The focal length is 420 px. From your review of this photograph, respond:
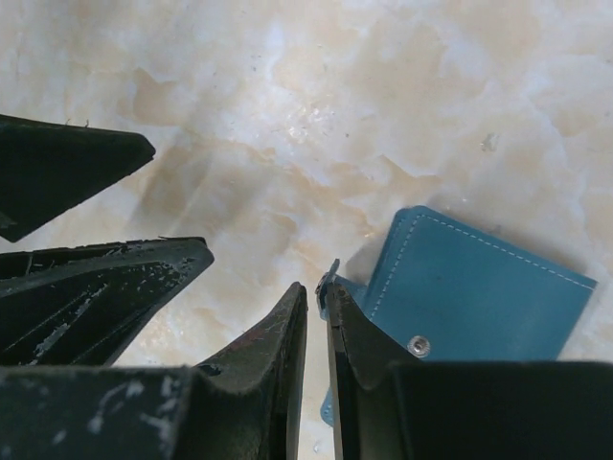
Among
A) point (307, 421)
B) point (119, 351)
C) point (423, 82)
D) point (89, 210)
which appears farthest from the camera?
point (89, 210)

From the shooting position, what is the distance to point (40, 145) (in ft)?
0.572

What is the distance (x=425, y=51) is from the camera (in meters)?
0.173

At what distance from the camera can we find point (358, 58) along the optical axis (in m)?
0.185

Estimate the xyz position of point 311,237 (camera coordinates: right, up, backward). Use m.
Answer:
(0.003, -0.004, -0.200)

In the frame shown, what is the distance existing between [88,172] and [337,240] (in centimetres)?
11.7

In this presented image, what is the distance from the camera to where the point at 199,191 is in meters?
0.225

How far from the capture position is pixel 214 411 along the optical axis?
1.67 inches

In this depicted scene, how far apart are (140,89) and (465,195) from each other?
0.184 m

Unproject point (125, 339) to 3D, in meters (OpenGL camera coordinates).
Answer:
(-0.062, -0.038, -0.145)

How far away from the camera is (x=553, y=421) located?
3.0 cm

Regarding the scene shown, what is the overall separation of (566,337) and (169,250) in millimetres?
148

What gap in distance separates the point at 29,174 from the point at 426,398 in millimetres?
198

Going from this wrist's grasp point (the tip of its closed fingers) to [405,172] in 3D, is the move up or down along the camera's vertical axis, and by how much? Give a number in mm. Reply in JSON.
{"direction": "up", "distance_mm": 46}

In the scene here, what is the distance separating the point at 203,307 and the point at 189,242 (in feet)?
0.307

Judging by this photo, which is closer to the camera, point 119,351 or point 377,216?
point 119,351

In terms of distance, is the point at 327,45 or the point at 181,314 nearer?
the point at 327,45

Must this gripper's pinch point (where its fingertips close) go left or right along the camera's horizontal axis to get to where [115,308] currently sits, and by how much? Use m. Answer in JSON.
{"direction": "left", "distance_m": 0.066}

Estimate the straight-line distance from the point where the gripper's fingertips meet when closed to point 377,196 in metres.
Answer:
0.059

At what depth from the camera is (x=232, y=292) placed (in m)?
0.221

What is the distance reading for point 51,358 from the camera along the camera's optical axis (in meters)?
0.131

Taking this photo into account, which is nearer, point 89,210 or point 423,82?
point 423,82

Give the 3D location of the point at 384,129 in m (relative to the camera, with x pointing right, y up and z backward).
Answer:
(0.035, 0.044, -0.183)

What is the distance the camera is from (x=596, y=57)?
0.488ft

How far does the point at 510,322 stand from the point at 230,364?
0.388 ft

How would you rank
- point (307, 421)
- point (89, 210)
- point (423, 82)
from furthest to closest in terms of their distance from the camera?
point (89, 210), point (307, 421), point (423, 82)

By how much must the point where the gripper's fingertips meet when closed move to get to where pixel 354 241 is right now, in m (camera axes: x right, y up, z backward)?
(0.018, 0.016, -0.043)
